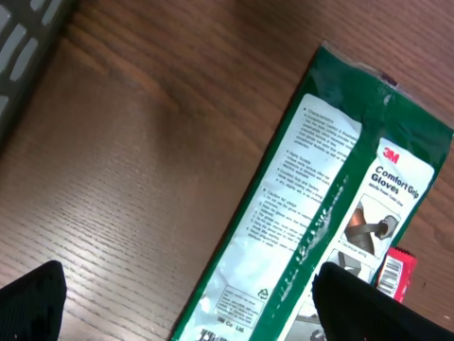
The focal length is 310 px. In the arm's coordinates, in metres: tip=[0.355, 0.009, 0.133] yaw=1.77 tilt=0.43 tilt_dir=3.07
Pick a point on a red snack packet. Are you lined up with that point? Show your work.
Red snack packet: pixel (398, 265)
Spot straight below the gripper: (164, 204)
Error right in the picture ≈ 0.194 m
Error up in the picture ≈ -0.050 m
Picture right, in the arm's axes = (cos(yaw), sin(yaw)) = (cos(1.77), sin(1.77)) = (-0.198, 0.980)
Picture up, in the arm's axes = (-sin(yaw), cos(yaw)) = (-0.980, -0.198)
Move = error right × picture right + error up × picture up = 0.194 × (-0.198, 0.980) + (-0.050) × (-0.980, -0.198) = (0.011, 0.200) m
Goal = tip + move = (0.355, 0.009) + (0.011, 0.200) = (0.366, 0.209) m
Length of the move = √(0.011² + 0.200²) = 0.200 m
Lined up (within 0.02 m)? 0.200 ≥ 0.02, so no
